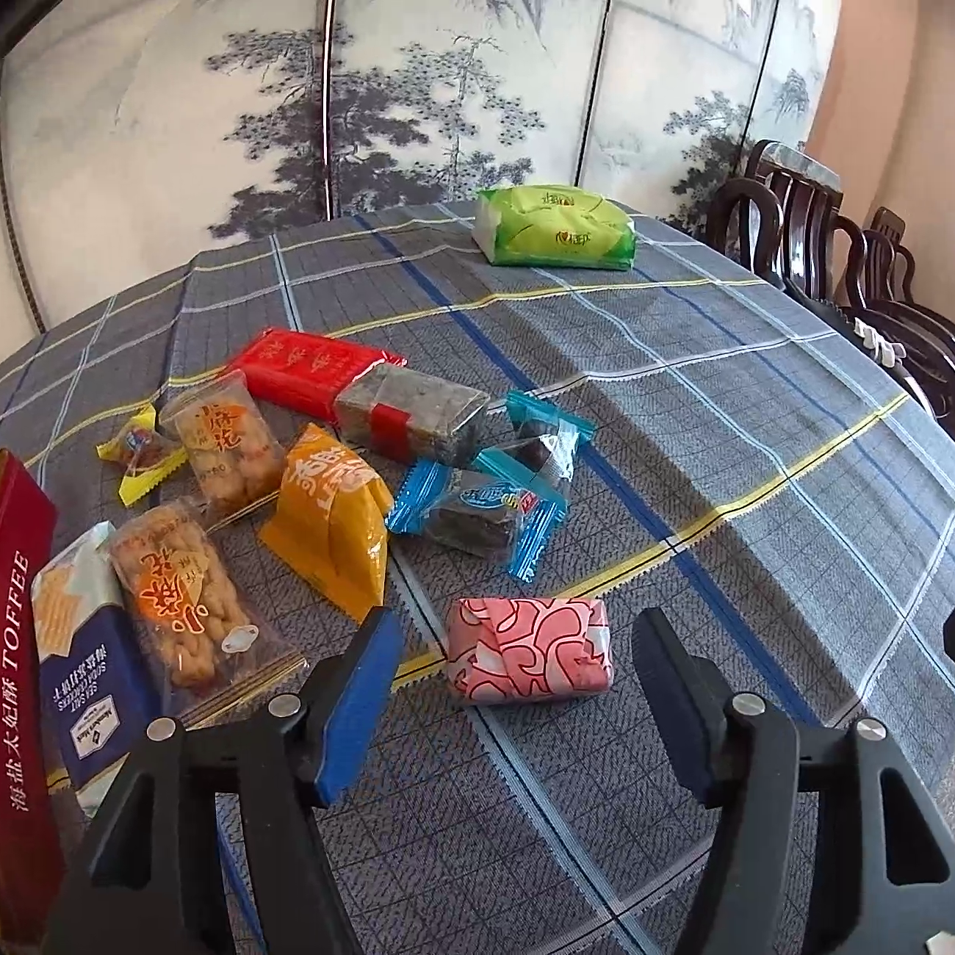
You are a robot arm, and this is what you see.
Prompt: What distance is there between the pink packet at (x=529, y=650) and the orange pouch at (x=330, y=521)?
Response: 0.079m

Prompt: In the real world, how long is the pink packet at (x=529, y=650)?
Response: 0.050m

Prompt: Please identify which of the checked tablecloth at (x=741, y=411) and the pink packet at (x=529, y=650) is nearest the camera.
Response: The pink packet

